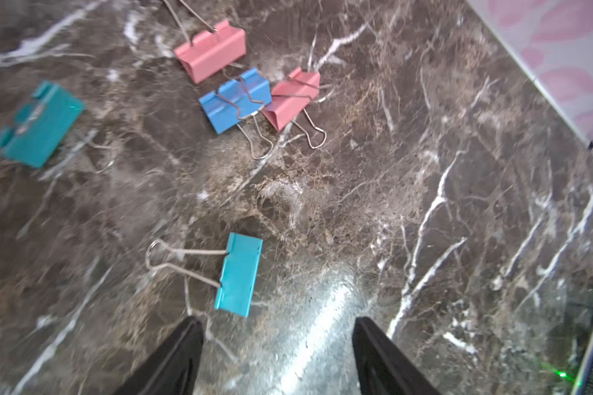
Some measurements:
Relative to where the hand is now, is the blue clip @ (26,141) left or right?

left

Tell me the sideways distance I'd have to cover to line up with the pink clip @ (216,49). Answer in centimetres. A rough figure will do.

left by 5

Approach-axis distance from fingertips to the blue clip @ (26,141), please. Answer in centimetres. A rough figure will do.

8

Moving forward 30 cm along where it's aimed, does the hand stay short of the pink clip @ (216,49)? Return a boolean.

False

